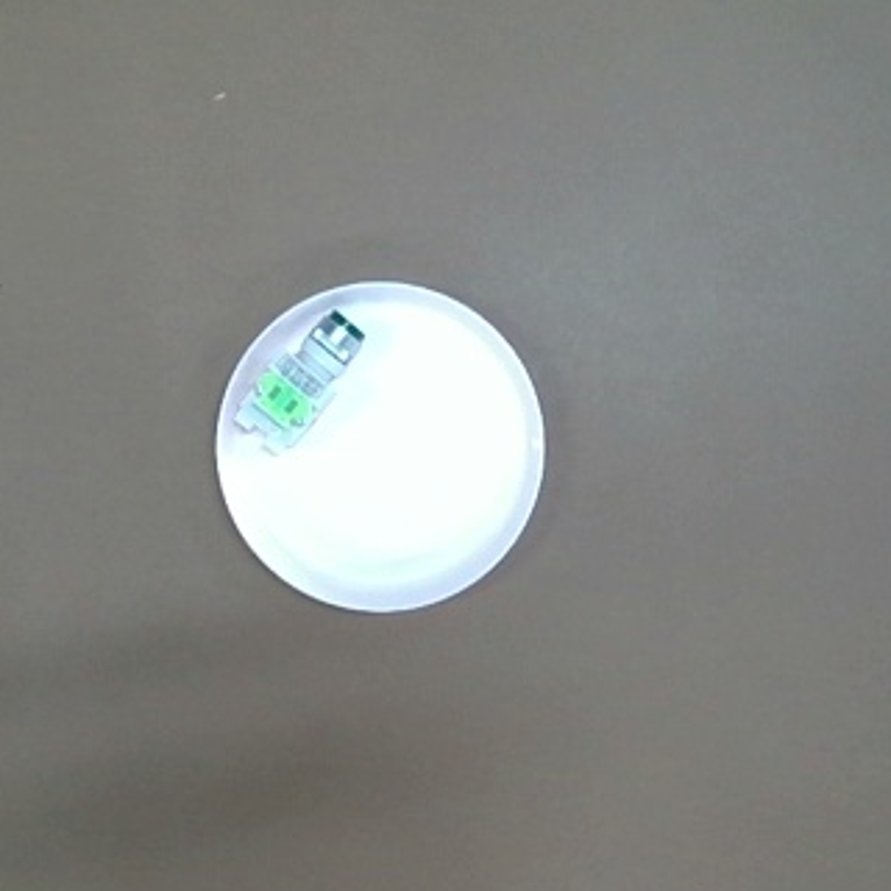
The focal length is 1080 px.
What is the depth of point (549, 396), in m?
0.618
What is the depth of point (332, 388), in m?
0.615
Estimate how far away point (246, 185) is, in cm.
60.9
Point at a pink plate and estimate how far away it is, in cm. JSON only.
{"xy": [407, 508], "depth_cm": 62.3}
